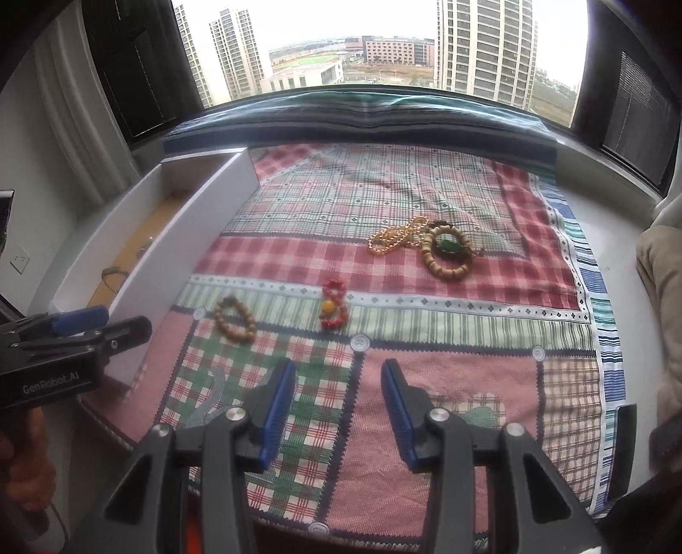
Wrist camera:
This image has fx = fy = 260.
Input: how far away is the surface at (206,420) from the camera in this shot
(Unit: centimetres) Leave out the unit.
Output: 26.9
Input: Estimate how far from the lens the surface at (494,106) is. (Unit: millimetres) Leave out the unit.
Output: 471
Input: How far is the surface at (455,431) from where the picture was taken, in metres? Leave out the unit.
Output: 0.070
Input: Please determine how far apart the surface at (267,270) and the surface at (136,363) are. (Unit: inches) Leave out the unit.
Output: 10.5
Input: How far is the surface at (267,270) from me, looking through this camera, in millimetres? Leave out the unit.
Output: 387
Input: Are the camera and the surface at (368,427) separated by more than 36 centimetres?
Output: Nope
